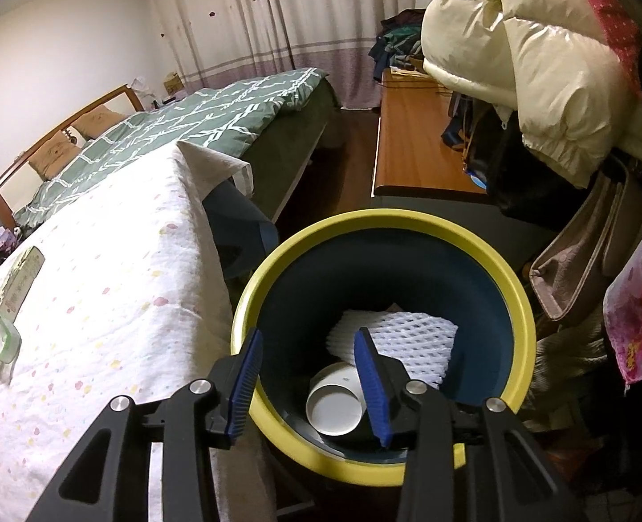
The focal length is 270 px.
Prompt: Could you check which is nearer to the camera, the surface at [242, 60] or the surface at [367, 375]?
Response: surface at [367, 375]

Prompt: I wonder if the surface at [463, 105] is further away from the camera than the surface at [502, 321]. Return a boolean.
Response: True

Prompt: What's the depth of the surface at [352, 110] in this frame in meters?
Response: 2.49

